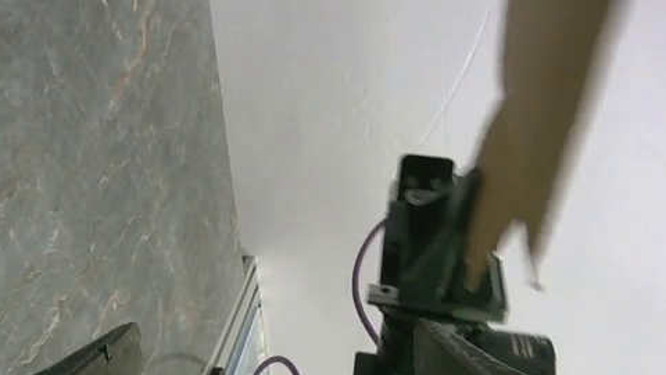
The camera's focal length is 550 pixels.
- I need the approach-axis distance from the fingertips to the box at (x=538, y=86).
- 0.079 meters.
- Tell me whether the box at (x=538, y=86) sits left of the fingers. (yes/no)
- No.
